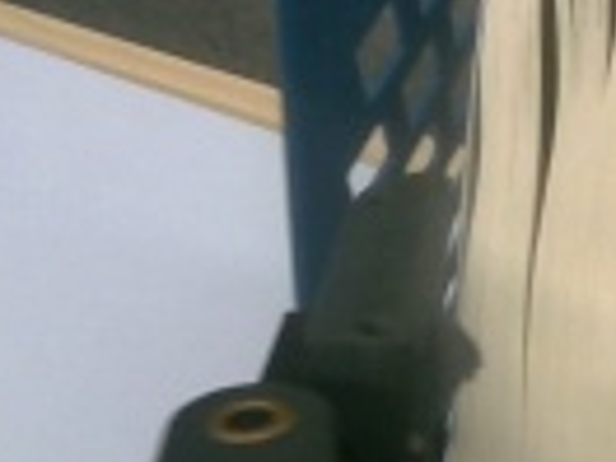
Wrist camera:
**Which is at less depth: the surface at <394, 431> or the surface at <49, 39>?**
the surface at <394, 431>

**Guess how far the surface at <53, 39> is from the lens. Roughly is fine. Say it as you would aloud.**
forty-eight centimetres

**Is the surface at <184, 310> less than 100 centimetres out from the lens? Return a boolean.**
true

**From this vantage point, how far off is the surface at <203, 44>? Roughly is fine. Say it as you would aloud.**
one hundred thirty centimetres

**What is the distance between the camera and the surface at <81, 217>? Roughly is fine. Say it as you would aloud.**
forty-two centimetres

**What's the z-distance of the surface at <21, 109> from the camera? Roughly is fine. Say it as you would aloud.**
forty-five centimetres

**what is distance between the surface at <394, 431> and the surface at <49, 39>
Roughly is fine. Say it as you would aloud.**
forty-three centimetres

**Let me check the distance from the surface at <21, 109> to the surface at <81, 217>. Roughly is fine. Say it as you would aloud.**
six centimetres

